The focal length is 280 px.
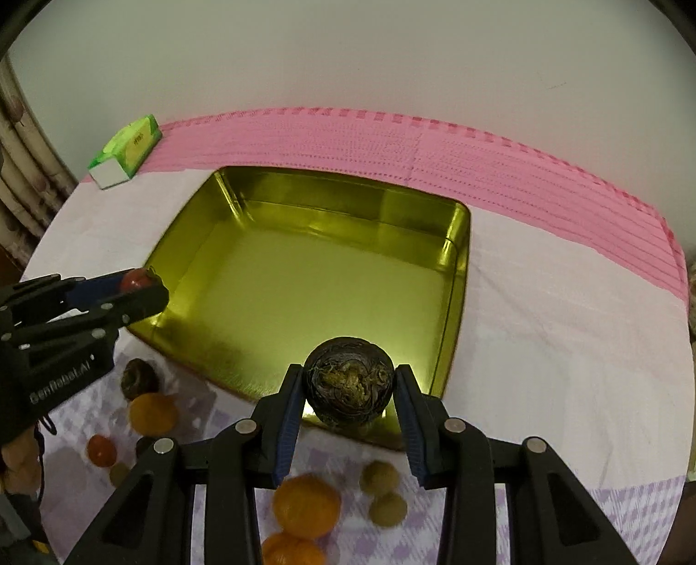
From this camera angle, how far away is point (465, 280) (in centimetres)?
16.4

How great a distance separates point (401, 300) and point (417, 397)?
130mm

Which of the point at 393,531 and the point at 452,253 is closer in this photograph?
the point at 393,531

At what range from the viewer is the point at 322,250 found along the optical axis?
0.800ft

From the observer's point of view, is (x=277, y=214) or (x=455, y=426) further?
(x=277, y=214)

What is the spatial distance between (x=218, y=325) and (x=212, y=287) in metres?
0.039

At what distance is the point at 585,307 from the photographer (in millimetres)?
199

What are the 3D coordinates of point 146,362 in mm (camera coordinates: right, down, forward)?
(-171, 65, 189)

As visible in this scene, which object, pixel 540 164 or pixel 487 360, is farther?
pixel 540 164

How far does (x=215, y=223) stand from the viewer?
267mm

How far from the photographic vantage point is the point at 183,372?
0.635 ft

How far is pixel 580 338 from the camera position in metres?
0.185

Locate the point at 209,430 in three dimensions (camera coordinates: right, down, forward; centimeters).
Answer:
(-10.3, 10.8, 17.0)

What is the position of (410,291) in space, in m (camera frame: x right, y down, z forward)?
(0.049, 0.007, 0.218)

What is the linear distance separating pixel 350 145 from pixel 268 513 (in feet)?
1.236

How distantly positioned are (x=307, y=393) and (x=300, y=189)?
193 mm

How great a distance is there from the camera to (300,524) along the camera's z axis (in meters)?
0.116

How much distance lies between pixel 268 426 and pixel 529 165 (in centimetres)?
39.3

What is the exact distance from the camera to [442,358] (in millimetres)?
180

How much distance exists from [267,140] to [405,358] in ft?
1.080

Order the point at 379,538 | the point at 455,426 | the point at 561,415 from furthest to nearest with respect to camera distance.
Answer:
the point at 561,415 → the point at 379,538 → the point at 455,426

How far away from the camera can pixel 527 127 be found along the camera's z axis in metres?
0.290

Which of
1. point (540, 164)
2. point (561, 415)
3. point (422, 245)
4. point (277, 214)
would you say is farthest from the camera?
point (540, 164)
